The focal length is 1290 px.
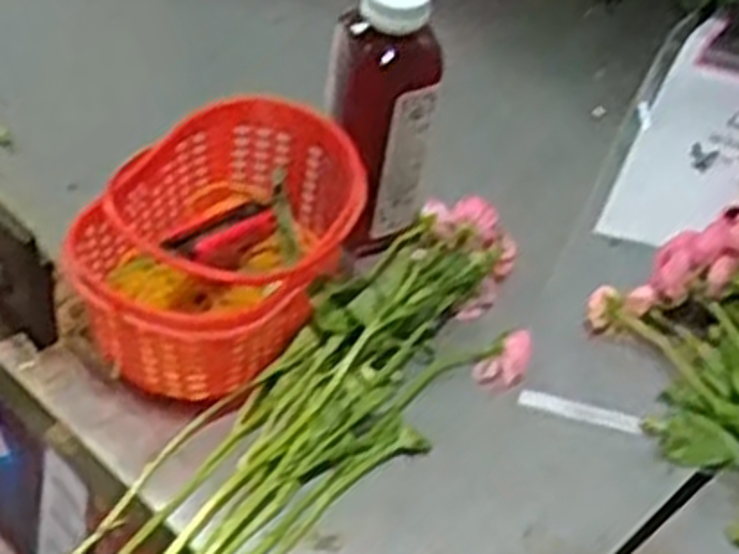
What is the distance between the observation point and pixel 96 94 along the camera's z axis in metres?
1.061

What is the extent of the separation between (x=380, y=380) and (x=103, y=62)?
43.0cm

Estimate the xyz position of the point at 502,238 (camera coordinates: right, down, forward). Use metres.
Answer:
(0.094, -0.027, 0.924)

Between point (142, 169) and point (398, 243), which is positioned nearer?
point (142, 169)

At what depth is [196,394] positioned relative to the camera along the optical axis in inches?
30.92

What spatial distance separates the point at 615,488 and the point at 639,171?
34.9 centimetres

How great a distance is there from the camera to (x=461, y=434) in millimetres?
807

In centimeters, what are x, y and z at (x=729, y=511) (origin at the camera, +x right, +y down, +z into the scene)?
(22.3, 14.6, 81.2)

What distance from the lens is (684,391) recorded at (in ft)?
2.848

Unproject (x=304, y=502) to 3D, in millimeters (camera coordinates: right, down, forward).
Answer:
(-38, 133, 758)

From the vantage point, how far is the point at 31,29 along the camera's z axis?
1093 mm

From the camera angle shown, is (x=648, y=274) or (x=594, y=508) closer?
(x=594, y=508)

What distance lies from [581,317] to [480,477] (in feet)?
0.534

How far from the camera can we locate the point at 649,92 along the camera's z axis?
3.679ft

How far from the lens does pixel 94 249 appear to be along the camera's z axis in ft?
2.585

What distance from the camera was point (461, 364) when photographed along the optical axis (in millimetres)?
843

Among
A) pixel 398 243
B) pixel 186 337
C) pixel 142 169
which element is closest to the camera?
pixel 186 337

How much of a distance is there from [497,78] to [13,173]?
0.454 m

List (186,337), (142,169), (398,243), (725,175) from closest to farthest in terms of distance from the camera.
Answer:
(186,337) → (142,169) → (398,243) → (725,175)

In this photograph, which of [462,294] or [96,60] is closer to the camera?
[462,294]

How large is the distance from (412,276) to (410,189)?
0.075 metres

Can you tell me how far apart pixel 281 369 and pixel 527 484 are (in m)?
0.167

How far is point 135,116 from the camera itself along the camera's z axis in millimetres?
1052
